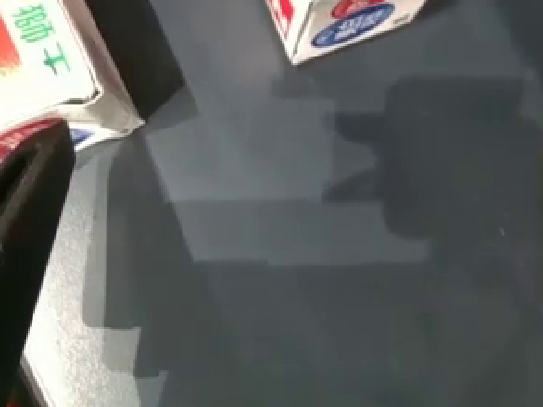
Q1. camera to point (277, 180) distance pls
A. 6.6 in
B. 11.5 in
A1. A

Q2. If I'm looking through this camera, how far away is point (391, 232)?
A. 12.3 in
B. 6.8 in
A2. B

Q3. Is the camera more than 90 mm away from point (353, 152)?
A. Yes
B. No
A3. A

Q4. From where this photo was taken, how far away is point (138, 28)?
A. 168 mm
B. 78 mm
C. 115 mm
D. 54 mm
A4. A

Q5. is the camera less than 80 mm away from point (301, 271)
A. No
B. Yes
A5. A

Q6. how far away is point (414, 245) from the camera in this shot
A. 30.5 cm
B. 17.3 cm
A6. B

